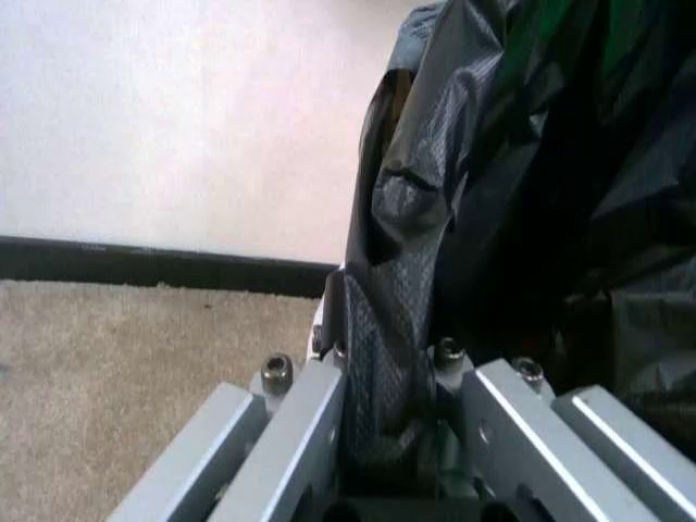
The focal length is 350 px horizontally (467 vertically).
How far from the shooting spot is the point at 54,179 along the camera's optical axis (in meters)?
0.461

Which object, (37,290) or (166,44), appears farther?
(37,290)

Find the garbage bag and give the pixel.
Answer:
(511, 197)

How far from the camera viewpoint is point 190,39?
41.1cm

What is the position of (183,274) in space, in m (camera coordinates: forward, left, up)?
(0.544, 0.252, -0.013)

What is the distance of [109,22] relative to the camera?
0.392 m

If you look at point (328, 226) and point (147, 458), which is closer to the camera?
point (147, 458)

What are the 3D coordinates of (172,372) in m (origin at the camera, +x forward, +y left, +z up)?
(0.458, 0.227, -0.107)

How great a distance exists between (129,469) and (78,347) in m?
0.164

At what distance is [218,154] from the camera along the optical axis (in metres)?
0.476

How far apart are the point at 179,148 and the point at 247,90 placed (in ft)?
0.359

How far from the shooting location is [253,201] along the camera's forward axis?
0.514 m

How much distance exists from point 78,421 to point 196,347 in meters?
0.141

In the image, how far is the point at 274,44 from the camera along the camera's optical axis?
424 millimetres

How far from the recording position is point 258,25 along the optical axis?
41.2cm

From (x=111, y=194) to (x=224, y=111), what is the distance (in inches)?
7.24

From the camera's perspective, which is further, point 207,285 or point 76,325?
point 207,285

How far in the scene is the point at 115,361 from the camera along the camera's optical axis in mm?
453
